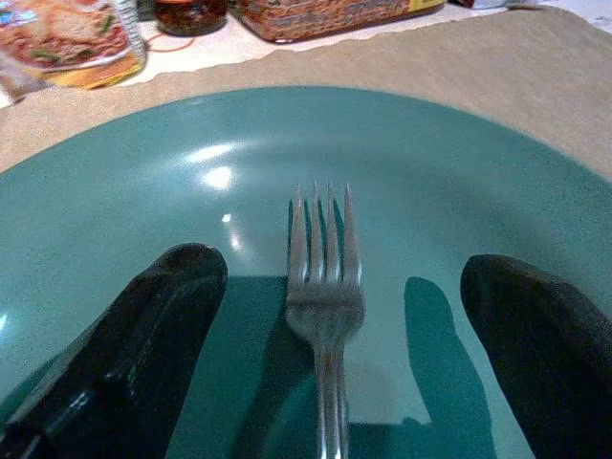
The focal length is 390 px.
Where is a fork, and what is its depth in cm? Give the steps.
Location: (323, 286)
Endpoints: (286, 321), (362, 321)
Span in the image = 362 - 286 = 76 px
Physical span: about 2.3 cm
Distance from the camera = focal length * physical span / span in the image = 390 * 2.3 / 76 = 11.8 cm
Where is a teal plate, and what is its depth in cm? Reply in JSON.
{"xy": [449, 163], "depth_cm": 14.2}
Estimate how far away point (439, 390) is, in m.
0.10
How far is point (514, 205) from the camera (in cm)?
13.0
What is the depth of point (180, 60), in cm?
27.6
